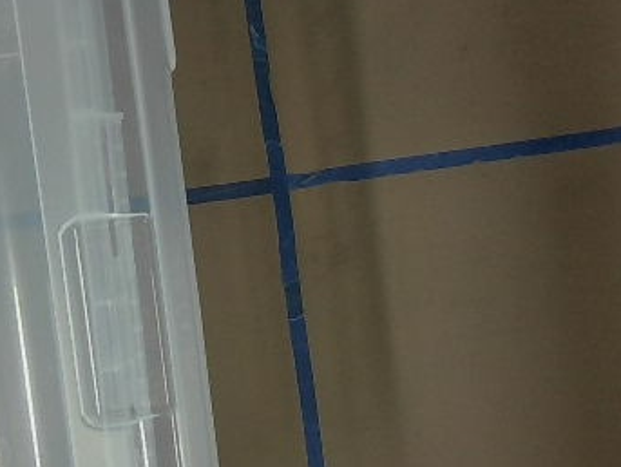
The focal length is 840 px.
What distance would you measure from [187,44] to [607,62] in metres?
0.257

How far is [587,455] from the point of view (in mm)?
546

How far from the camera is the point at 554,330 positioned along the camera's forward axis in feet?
1.775

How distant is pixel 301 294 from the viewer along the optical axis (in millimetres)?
523

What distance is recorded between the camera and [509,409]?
1.772ft

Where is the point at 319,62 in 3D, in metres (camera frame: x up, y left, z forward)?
(0.104, -0.005, 0.519)

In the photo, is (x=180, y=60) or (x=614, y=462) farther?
(x=614, y=462)

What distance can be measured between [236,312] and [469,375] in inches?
5.95

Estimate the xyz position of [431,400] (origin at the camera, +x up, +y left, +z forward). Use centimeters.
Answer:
(-10.5, -7.5, 53.5)

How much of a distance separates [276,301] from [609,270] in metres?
0.207

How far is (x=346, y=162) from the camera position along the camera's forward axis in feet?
1.718

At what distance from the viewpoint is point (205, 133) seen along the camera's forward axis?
1.684 ft

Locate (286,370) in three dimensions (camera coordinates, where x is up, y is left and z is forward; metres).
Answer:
(-0.085, 0.015, 0.524)

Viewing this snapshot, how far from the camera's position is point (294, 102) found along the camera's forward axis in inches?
20.41

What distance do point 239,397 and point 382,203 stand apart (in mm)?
149

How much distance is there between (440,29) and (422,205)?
10.7 centimetres

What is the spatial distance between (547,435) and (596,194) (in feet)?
0.502

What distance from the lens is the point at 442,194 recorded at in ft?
1.741

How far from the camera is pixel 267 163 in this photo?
0.518 m
